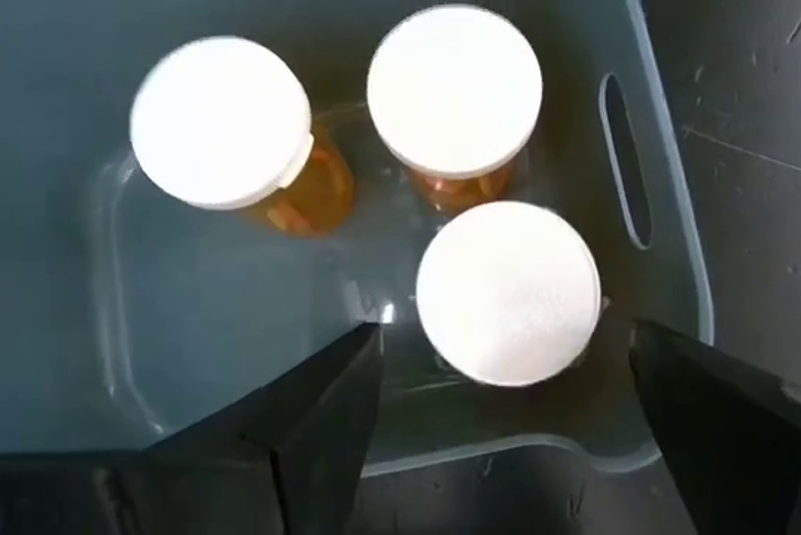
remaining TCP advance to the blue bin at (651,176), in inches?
~0.4 in
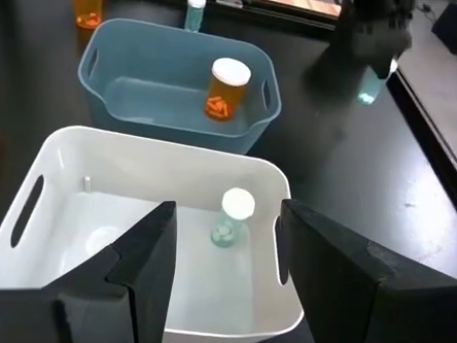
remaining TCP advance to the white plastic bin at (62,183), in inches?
~6.4 in
